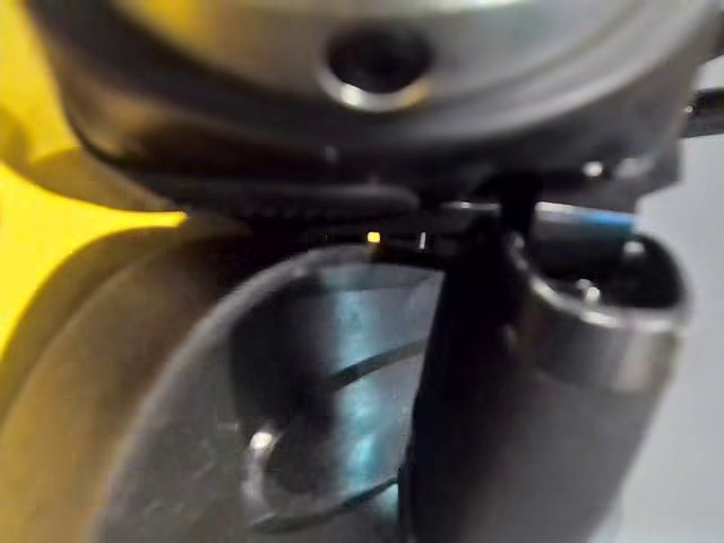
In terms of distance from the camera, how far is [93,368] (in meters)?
0.063

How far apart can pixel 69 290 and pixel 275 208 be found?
0.132 feet

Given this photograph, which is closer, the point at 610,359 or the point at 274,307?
the point at 610,359

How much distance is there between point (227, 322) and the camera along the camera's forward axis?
0.075 meters

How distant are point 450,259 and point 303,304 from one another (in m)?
0.040

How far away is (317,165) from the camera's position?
5.4 cm

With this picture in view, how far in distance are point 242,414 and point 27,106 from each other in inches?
2.93

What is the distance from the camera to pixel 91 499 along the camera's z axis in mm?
63

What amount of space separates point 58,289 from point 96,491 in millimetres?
39

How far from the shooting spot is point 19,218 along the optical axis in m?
0.058

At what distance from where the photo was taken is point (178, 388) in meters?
0.072

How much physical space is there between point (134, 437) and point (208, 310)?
1.11 inches

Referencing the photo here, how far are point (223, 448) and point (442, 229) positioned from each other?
0.250 ft

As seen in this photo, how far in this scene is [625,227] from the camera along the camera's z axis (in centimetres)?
4.9

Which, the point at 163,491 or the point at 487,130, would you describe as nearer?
the point at 487,130

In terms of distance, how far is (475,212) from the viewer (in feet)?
0.196

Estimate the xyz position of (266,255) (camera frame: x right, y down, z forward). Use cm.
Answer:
(-2.4, -0.8, 7.3)

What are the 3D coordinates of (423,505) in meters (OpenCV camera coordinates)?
(0.010, 0.046, 0.072)

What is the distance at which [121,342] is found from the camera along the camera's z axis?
0.215 ft

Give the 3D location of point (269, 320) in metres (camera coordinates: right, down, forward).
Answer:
(-0.026, 0.008, 0.082)

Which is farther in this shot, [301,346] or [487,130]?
[301,346]
